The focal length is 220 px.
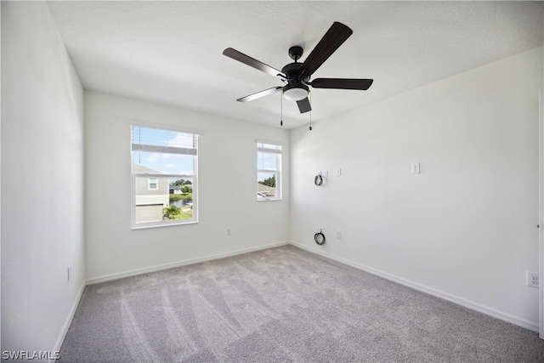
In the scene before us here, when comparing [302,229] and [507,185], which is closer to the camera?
[507,185]

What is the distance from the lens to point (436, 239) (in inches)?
101

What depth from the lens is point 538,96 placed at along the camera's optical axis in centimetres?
192

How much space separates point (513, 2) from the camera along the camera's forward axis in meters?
1.49

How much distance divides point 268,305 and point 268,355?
67cm

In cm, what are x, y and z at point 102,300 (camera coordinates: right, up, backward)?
(-184, -129, -240)

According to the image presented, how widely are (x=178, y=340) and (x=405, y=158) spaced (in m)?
3.15

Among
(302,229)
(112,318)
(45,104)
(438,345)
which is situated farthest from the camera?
(302,229)

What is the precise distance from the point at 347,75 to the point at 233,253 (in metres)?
3.27

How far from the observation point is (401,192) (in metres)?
2.90

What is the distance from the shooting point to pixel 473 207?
2.30 meters

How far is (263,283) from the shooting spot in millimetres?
2840

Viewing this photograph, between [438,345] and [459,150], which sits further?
[459,150]

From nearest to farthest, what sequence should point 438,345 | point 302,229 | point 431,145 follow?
point 438,345, point 431,145, point 302,229

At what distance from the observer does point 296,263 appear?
3.56m

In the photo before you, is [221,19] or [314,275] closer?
[221,19]

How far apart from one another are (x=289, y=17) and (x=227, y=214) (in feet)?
10.1

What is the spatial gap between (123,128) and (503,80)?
436 centimetres

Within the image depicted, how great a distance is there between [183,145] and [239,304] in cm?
247

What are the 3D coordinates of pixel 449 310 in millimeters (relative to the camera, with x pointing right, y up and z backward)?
(1802, -1314, -2244)

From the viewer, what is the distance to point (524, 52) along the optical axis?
6.57ft

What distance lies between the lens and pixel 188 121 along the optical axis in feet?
11.5

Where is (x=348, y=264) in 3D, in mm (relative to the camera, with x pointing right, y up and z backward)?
(1218, -1319, -3494)
